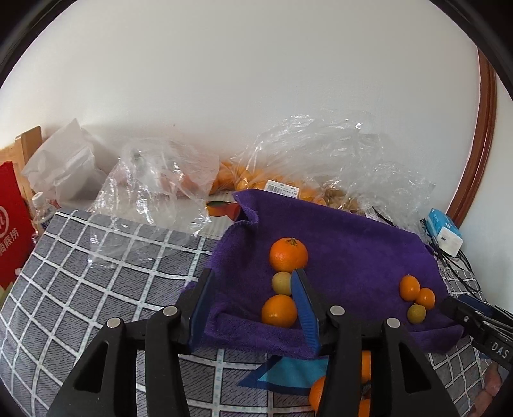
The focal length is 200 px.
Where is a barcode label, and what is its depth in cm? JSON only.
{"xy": [282, 186], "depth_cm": 32.8}
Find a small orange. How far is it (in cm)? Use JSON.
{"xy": [278, 310], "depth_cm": 14.7}
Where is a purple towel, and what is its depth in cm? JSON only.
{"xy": [352, 250], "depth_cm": 26.4}
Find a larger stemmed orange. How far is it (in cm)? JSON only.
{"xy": [288, 255], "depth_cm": 19.6}
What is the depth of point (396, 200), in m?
0.353
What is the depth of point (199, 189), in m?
0.250
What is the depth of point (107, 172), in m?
0.422
